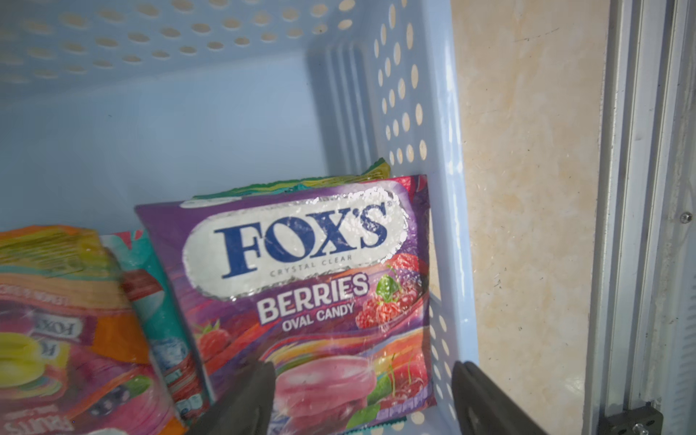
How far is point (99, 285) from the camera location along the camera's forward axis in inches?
5.07

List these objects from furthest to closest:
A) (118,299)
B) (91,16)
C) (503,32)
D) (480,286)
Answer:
(480,286), (503,32), (118,299), (91,16)

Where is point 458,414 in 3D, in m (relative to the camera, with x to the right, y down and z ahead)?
(0.035, 0.060, 0.085)

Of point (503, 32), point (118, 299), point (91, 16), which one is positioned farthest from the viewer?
point (503, 32)

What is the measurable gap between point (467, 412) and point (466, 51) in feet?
0.66

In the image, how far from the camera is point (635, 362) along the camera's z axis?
0.25m

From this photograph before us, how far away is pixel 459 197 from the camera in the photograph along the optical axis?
0.345 ft

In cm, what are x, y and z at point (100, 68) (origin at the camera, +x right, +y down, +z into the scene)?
(-12.8, -7.6, 12.2)

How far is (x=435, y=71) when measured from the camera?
9.4 cm

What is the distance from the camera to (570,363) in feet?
0.81

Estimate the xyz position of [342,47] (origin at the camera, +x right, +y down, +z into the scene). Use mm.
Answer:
(-9, -108, 154)

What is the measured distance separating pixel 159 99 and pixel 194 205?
0.306ft

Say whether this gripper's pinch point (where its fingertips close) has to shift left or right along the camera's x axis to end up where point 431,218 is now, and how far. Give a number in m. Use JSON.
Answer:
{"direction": "right", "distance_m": 0.037}

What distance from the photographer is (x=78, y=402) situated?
0.432 ft

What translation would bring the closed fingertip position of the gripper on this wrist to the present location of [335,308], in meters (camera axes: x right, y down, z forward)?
(-0.010, -0.014, 0.026)

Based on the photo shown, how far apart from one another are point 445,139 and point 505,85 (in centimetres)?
12.7

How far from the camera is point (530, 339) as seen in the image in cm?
23.2

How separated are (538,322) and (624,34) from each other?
226 millimetres

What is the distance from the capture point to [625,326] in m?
0.24

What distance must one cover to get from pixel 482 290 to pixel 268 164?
19.9 centimetres

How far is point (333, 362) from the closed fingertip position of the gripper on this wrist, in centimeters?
3.6

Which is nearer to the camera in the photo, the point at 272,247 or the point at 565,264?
the point at 272,247

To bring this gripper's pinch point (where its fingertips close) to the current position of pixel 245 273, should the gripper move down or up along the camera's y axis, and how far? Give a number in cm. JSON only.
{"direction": "up", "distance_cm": 3.2}

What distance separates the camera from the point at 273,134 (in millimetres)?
162

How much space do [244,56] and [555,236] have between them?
26.9cm

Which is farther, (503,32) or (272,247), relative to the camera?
(503,32)

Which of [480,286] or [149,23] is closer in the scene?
[149,23]
